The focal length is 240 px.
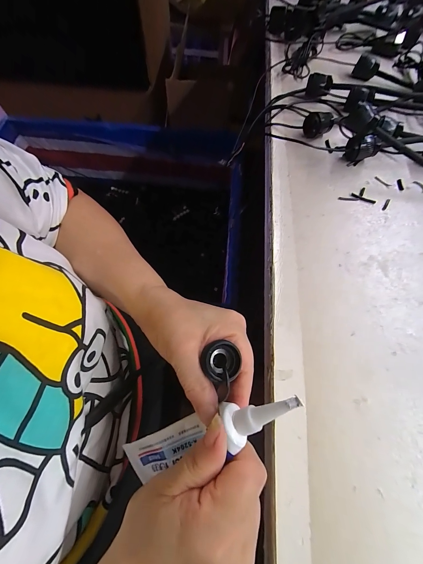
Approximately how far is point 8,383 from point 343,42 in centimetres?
64.7

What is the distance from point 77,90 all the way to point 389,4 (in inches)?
36.77

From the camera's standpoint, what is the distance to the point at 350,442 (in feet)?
0.608

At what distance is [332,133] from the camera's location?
322 millimetres

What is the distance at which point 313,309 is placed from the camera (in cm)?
22.7

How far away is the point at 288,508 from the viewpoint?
168mm

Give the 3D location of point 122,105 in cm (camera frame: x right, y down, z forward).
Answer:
(-31.6, -62.6, 83.7)

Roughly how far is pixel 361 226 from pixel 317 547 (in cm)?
28.3

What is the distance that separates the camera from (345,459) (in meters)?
0.181

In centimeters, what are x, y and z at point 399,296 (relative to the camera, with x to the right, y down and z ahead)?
(18.7, 1.5, 23.5)

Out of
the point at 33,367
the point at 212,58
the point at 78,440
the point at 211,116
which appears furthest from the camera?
the point at 212,58

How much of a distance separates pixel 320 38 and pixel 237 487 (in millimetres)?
627

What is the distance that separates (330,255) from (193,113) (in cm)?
73.7

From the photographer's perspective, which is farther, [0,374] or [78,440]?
[78,440]

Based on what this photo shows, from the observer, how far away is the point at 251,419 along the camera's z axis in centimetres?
14.4

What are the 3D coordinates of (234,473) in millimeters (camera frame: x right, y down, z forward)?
(13, 108, 134)

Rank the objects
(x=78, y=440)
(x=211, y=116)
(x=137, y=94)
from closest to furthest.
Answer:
(x=78, y=440)
(x=211, y=116)
(x=137, y=94)

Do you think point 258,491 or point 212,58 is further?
point 212,58

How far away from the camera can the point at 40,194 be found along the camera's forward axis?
0.228m

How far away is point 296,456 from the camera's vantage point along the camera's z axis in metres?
0.182

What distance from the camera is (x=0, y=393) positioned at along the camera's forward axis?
149 mm

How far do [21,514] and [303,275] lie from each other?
277 millimetres

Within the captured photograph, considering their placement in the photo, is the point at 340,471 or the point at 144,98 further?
the point at 144,98
